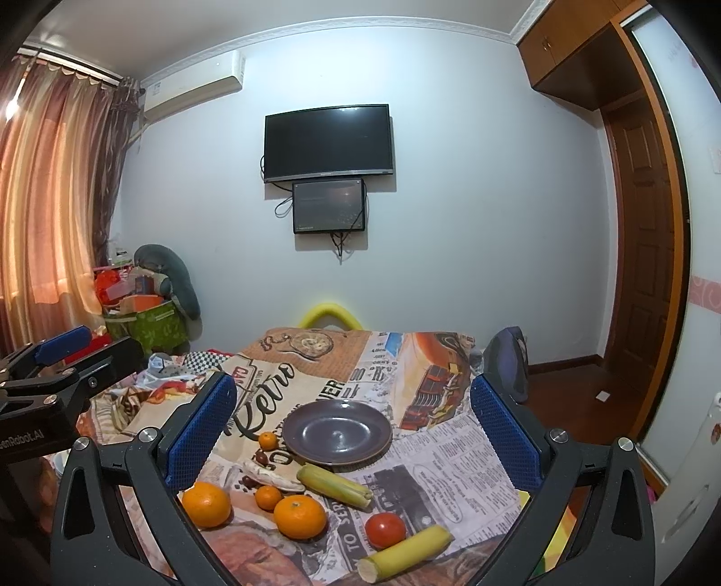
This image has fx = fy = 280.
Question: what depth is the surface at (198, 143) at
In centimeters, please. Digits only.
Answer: 146

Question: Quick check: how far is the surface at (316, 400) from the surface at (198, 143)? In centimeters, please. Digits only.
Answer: 181

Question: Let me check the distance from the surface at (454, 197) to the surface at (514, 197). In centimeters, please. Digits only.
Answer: 41

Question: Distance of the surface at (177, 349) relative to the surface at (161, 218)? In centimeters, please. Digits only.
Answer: 92

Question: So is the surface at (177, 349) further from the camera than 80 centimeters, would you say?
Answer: yes

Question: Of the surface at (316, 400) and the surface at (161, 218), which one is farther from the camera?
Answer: surface at (161, 218)

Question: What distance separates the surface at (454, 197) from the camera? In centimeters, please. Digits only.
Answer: 145

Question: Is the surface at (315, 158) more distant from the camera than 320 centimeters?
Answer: no

